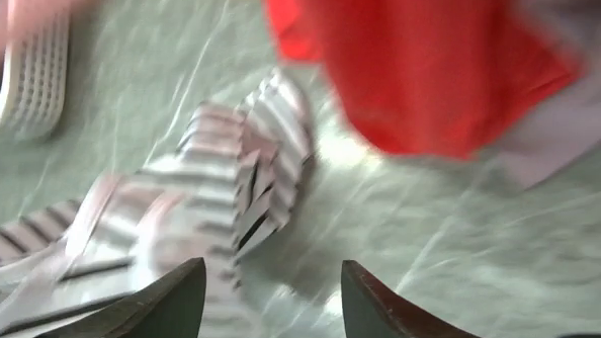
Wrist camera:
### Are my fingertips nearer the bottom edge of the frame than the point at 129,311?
no

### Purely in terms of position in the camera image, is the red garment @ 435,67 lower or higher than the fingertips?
higher

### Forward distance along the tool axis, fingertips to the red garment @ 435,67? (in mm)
~72 mm

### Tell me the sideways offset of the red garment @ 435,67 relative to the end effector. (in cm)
6.7 cm to the right

